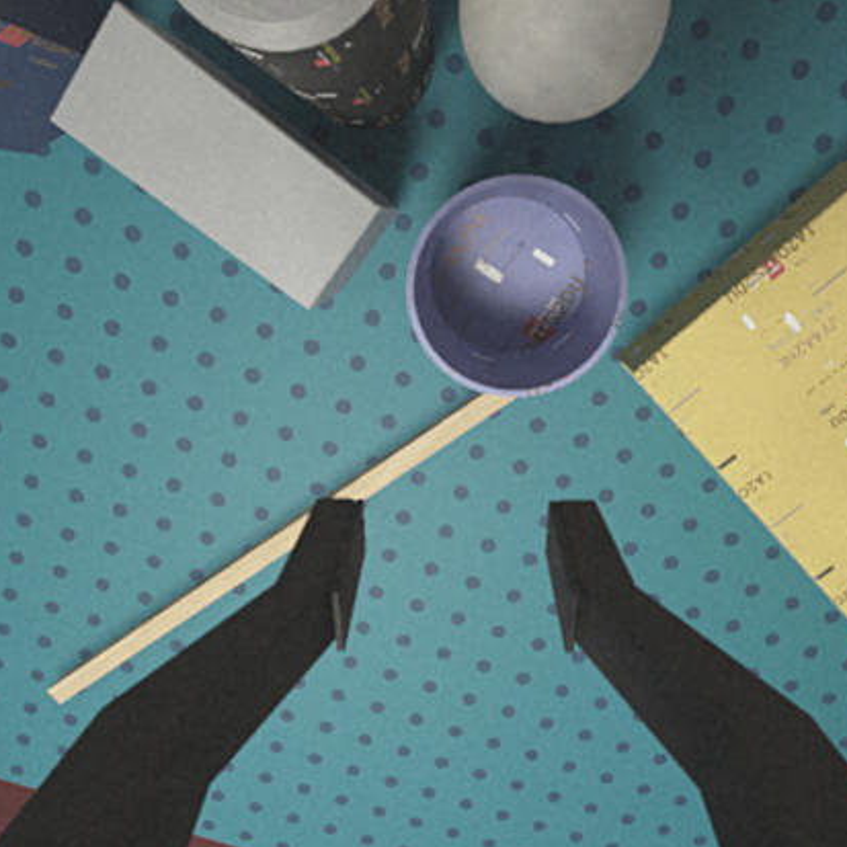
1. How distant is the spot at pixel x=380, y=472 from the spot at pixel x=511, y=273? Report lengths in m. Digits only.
0.103
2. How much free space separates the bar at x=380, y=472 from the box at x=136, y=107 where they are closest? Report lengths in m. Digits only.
0.070
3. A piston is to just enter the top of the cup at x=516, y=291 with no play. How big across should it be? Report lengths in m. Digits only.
0.070
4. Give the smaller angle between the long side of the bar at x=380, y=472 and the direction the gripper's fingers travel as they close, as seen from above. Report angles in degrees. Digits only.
36
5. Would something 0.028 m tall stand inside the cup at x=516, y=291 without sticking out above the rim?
Yes
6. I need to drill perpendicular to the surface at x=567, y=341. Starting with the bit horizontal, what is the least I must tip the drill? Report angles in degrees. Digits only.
4
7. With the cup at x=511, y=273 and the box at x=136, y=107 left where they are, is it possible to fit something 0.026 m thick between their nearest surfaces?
No
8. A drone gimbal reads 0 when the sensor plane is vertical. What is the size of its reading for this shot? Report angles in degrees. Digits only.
72
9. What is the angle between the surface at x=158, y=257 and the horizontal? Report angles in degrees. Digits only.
0
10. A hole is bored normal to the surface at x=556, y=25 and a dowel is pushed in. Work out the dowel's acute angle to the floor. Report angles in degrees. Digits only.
67
